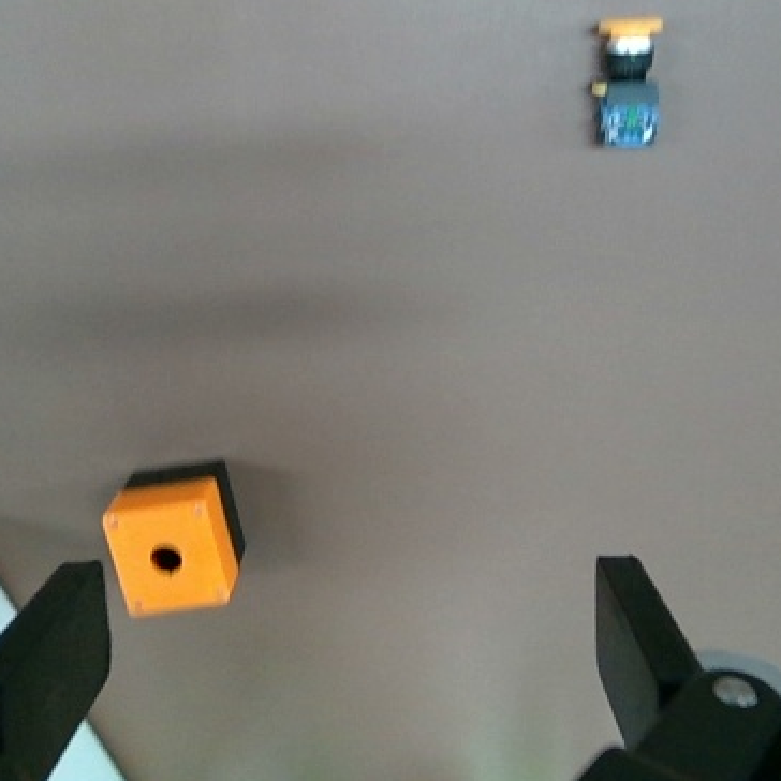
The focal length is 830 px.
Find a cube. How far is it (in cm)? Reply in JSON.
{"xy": [174, 543], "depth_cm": 55.7}
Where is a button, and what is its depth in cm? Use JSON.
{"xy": [627, 84], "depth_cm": 52.0}
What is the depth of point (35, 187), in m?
0.56
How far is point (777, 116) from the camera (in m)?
0.54
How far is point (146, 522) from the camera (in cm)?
55.3
